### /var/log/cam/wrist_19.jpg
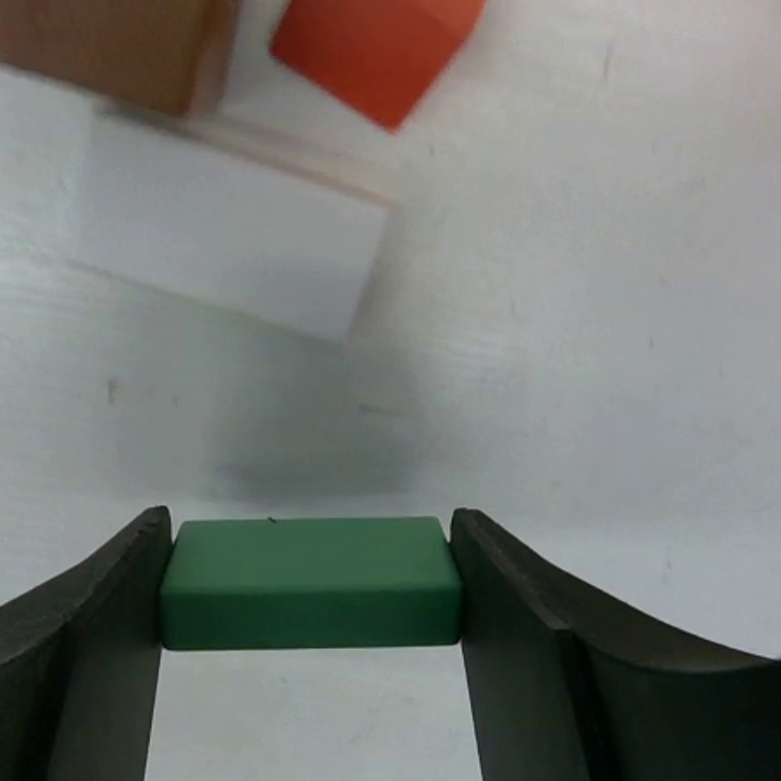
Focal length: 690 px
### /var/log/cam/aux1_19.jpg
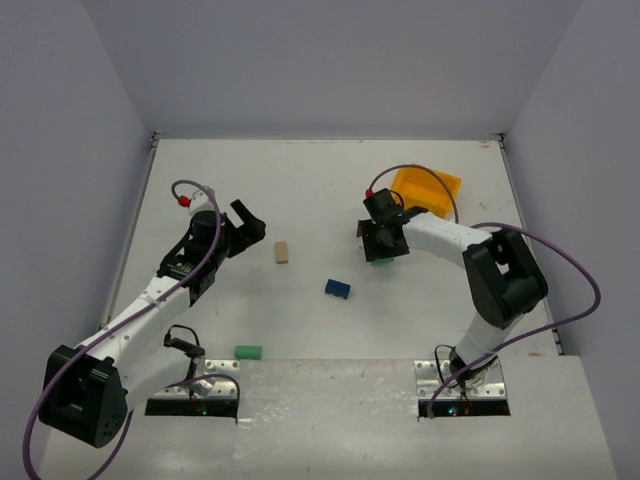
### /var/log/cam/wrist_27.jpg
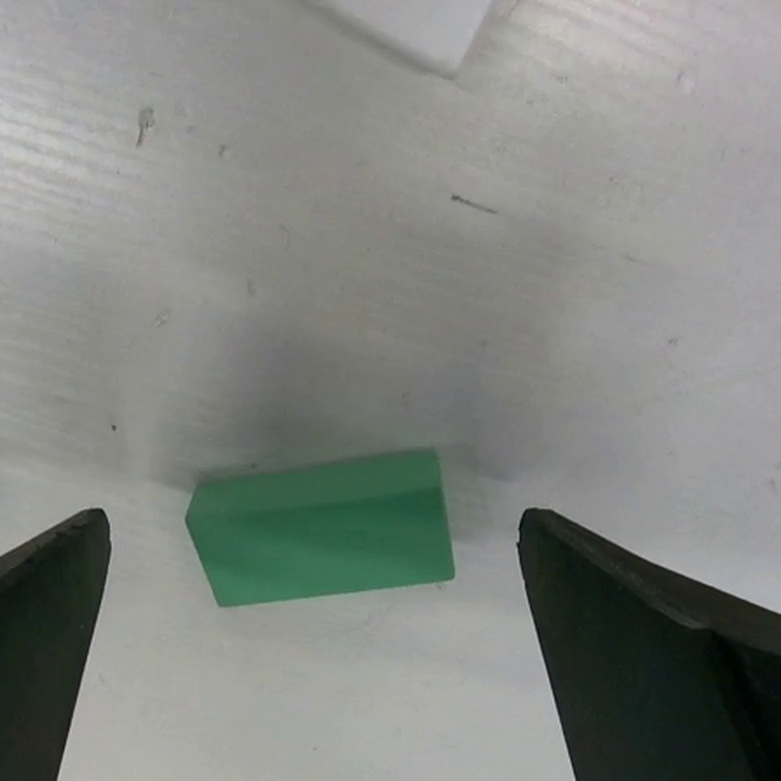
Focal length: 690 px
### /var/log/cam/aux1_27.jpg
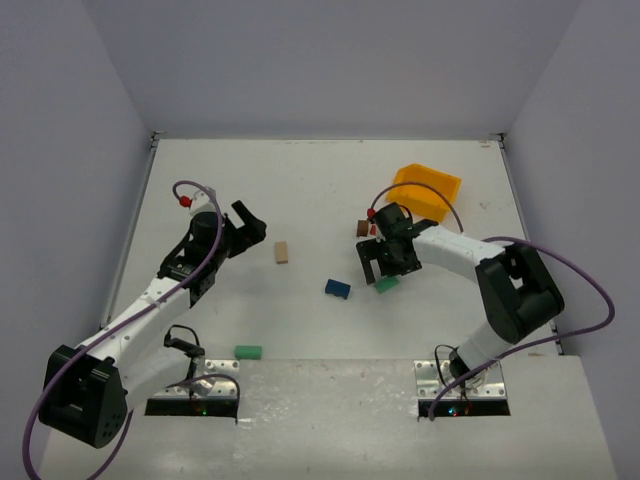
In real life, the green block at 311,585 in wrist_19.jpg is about 5.4 cm long.
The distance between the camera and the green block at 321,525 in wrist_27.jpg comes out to 15.3 cm.
